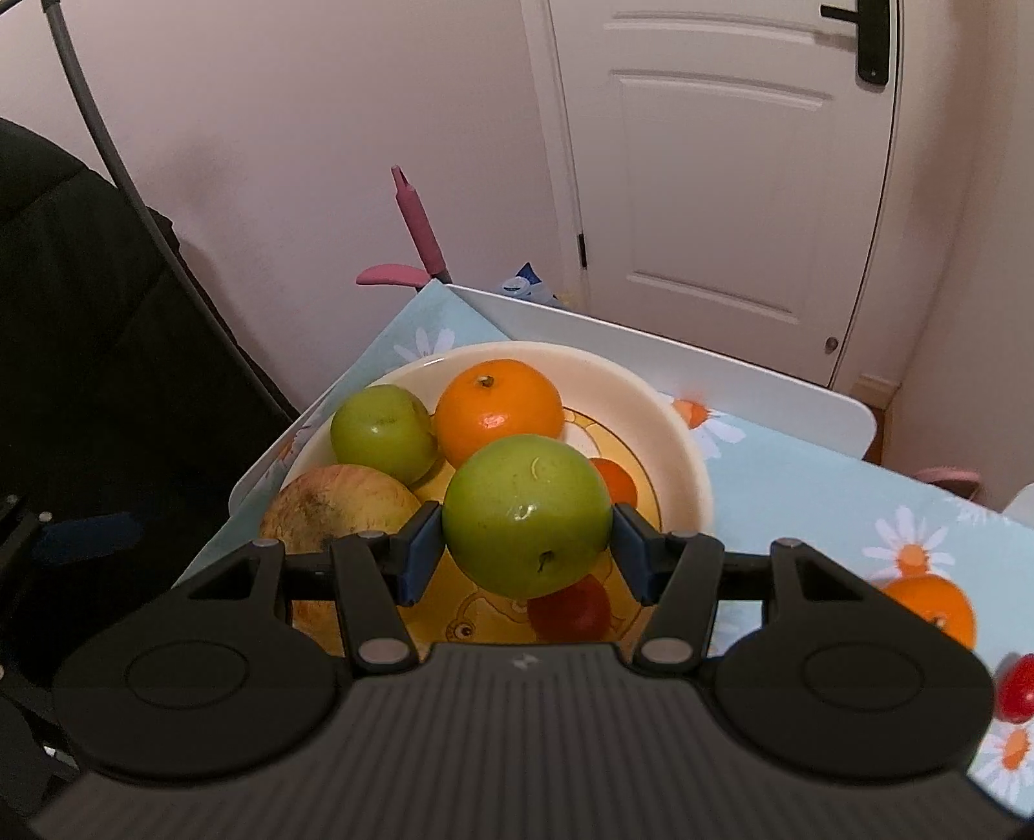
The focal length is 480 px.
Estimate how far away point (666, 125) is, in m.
0.933
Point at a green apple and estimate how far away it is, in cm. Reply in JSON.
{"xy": [525, 512], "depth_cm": 11.8}
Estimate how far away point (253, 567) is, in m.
0.080
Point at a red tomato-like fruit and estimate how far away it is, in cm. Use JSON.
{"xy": [576, 614], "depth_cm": 16.3}
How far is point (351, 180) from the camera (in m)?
0.725
